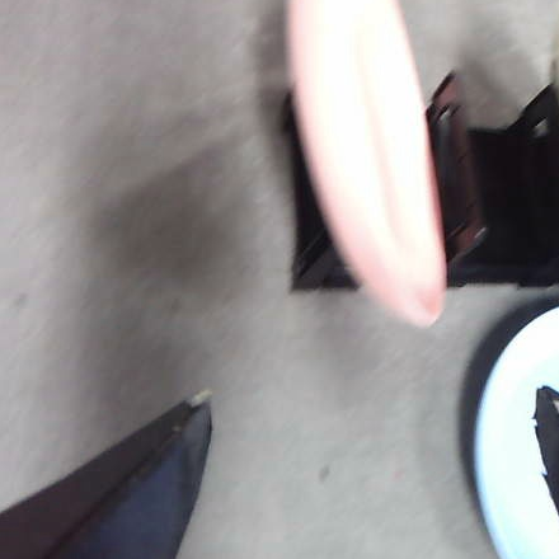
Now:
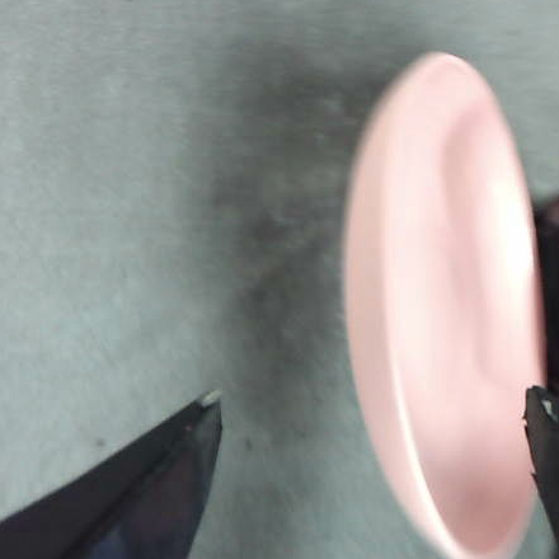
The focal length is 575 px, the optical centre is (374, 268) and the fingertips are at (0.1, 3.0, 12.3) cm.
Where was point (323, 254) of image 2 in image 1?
[243, 142]
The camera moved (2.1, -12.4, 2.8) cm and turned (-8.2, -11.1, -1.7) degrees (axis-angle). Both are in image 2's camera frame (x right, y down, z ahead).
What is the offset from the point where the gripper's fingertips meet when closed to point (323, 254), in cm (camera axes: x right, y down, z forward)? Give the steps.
Match in image 1: (243, 142)
Lens distortion: small
Without the rotation = (243, 142) rotated by (8.2, 11.1, 1.7) degrees = (359, 54)
Parallax in y = 54 - 254 = -200 px
Pixels from centre = 54 - 268 = -214 px
Depth = (focal length · move down - pixels from centre · move ahead) / parallax = (575 · (-12.4) - (-214) · 2.8) / (-200) = (-7130 - (-599.2)) / (-200) = -6530.8 / (-200) = 32.7 cm
Right of the camera = (x - centre x) · depth / focal length = (323 - 374) · 32.7 / 575 = -2.9 cm
Down from the camera = (y - centre y) · depth / focal length = (254 - 268) · 32.7 / 575 = -0.8 cm
Offset = (right, down, depth) - fingertips = (-2.9, -0.8, 32.7) - (0.1, 3.0, 12.3) = (-3.0, -3.8, 20.4) cm
If I closed now, would that point be between the fingertips? no
